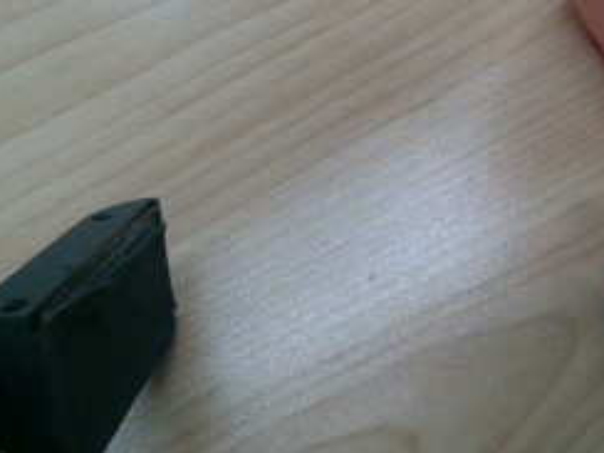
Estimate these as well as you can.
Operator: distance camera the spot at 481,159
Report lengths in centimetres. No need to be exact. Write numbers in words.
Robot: eleven centimetres
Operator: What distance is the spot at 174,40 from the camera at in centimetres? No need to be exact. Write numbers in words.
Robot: thirteen centimetres
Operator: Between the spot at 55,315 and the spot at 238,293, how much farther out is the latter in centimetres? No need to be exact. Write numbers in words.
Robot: four centimetres
